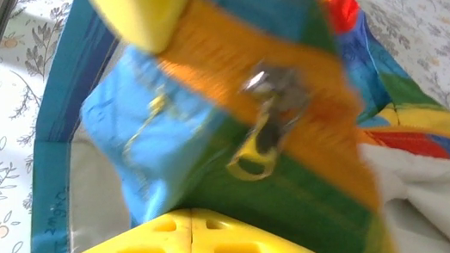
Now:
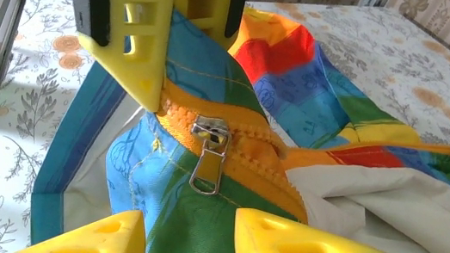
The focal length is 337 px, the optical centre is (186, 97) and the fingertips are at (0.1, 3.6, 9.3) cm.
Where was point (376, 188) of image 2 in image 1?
[421, 177]
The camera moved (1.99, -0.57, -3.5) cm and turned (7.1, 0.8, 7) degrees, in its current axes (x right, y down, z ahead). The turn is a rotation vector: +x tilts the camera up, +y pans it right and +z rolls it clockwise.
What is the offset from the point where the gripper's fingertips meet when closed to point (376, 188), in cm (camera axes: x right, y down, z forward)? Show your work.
In image 1: (421, 177)
Lens distortion: small
With the camera's turn undone = (421, 177) rotated by (-7.1, -0.8, -7) degrees = (432, 191)
Shift in x = 432 - 376 = 56 px
Pixels from centre = 432 - 186 = 246 px
Depth = (focal length · move right - pixels from centre · move ahead) / shift = (337 · 1.99 - 246 · (-3.5)) / 56 = (670.63 - (-861)) / 56 = 1531.63 / 56 = 27.4 cm
Right of the camera ≈ 15.7 cm
Down from the camera ≈ 7.4 cm
From the fingertips = (right, down, depth) - fingertips = (15.7, 7.4, 27.4) - (0.1, 3.6, 9.3) = (15.6, 3.8, 18.1) cm
Between the fingers? no
